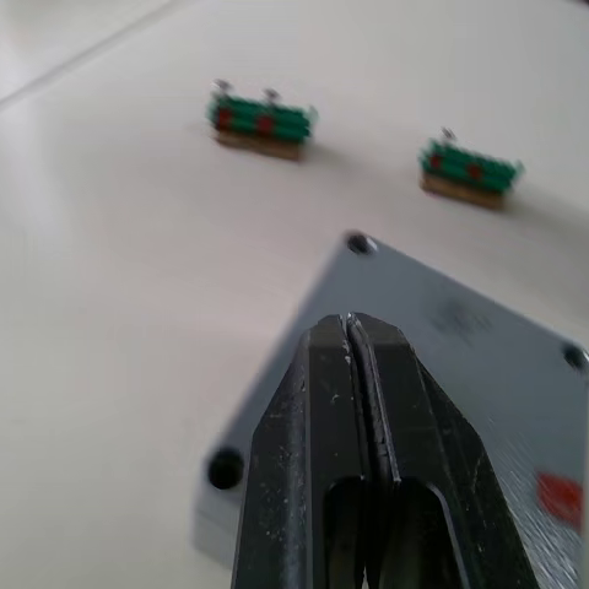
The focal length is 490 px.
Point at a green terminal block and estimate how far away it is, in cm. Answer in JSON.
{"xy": [460, 174], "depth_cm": 23.7}
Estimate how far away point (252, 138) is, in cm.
23.1
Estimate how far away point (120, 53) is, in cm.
25.5
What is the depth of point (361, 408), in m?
0.068
